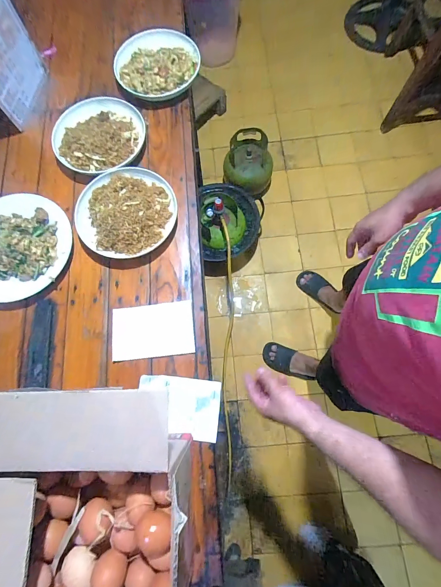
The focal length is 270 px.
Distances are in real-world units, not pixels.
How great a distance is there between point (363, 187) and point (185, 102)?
119.9cm

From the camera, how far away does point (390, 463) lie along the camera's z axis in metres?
0.35

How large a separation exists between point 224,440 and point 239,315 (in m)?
0.55

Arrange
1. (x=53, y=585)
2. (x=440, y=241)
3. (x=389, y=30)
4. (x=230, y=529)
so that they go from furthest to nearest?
(x=389, y=30)
(x=230, y=529)
(x=53, y=585)
(x=440, y=241)

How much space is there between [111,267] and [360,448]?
54.4 cm

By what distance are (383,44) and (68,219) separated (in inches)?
87.69

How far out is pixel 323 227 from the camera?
4.658ft

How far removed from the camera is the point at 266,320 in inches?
51.54

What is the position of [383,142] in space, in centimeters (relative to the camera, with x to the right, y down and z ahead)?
(91.7, -85.0, 155.9)

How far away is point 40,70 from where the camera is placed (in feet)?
2.26

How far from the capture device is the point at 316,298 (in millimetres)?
1315

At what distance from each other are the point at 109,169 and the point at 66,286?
0.893 ft

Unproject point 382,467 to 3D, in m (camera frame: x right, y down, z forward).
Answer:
(0.208, 0.224, 0.354)

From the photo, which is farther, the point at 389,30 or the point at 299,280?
the point at 389,30

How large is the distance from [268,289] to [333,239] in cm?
42.9

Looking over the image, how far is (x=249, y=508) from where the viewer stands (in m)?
1.13

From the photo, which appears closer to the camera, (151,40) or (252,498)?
(151,40)

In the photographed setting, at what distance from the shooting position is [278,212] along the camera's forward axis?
143.3 cm

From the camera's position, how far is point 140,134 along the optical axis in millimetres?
648

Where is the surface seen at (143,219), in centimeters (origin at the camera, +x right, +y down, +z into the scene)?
(-16.0, -15.4, 57.0)

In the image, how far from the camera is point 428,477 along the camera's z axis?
1.097 feet

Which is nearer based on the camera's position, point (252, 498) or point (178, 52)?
point (178, 52)

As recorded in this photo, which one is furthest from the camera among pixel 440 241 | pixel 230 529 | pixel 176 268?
pixel 230 529
